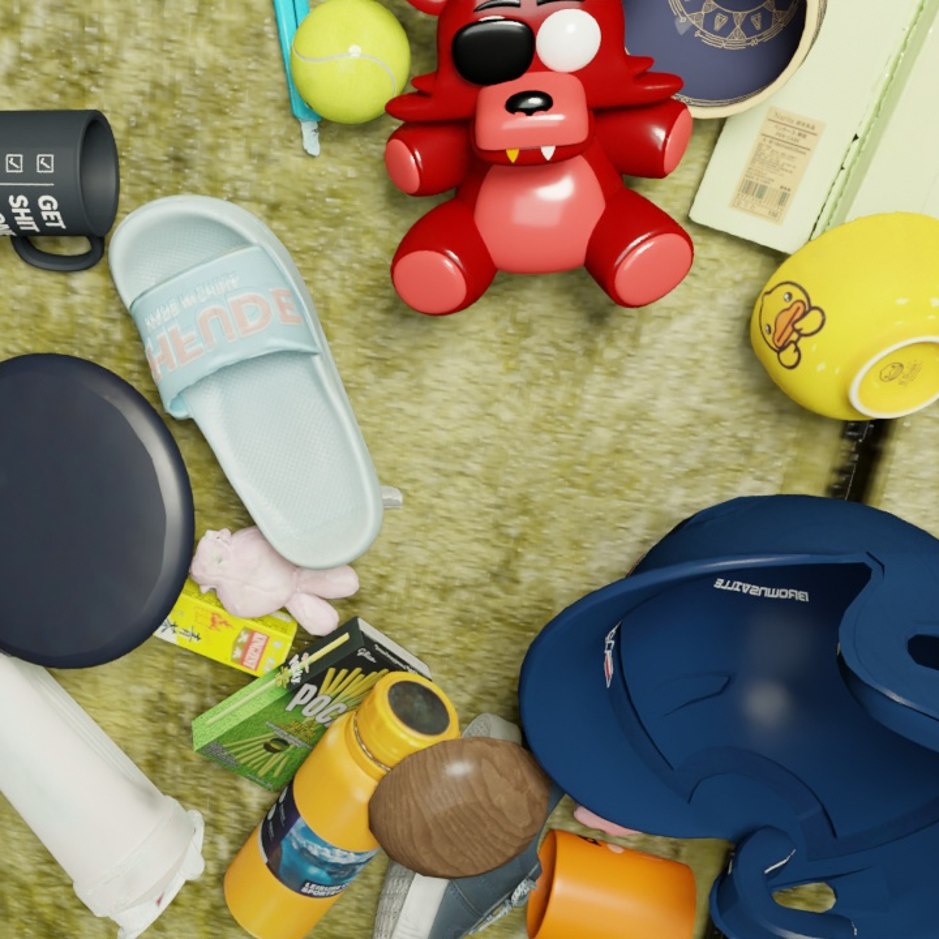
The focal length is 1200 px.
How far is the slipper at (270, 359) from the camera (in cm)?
70.2
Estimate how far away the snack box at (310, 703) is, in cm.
81.5
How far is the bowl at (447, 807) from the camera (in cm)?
73.8
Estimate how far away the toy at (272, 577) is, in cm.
78.8
